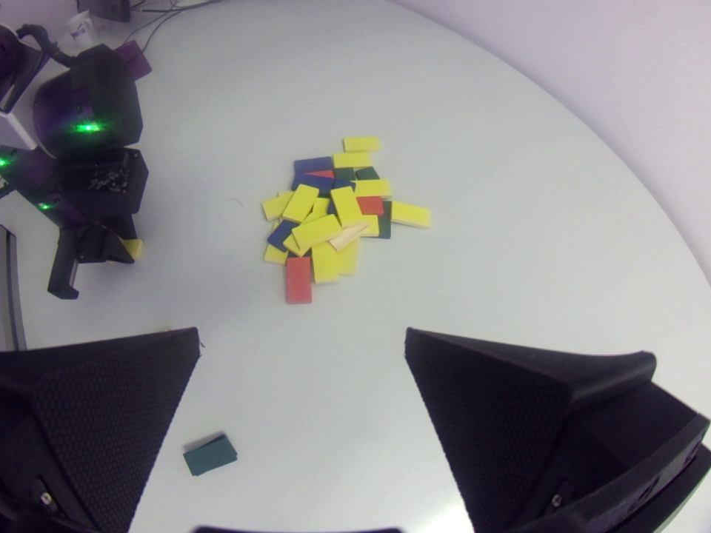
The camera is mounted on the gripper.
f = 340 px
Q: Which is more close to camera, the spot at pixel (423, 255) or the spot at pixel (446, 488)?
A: The spot at pixel (446, 488)
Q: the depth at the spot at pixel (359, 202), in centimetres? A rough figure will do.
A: 33 cm
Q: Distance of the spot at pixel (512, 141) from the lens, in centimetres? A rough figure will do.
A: 41 cm
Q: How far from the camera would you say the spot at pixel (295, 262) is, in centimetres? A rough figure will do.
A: 30 cm
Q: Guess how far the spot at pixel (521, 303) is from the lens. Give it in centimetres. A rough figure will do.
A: 31 cm
